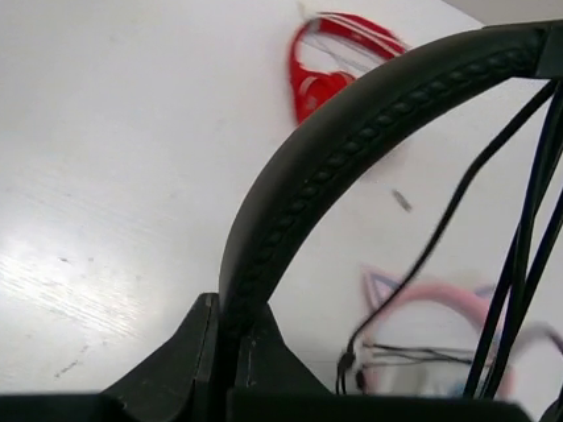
How far away from the viewer does pixel (12, 365) sit? Report lengths in cm. Digits only.

47.2

I'd like to know how much farther pixel (282, 133) is than pixel (5, 269) from where the camera is. Report lengths in cm. Digits only.

12.9

Need depth of the table at (34, 278) from the camera. Report lengths in cm. Digits only.

49.9

How far would I have to move to get from pixel (261, 12) to the table at (34, 278) in a straight line? Report lengths in cm. Digits only.

41.5

Which one is closer to the lens, pixel (282, 245) or pixel (261, 12), in this image?

pixel (282, 245)

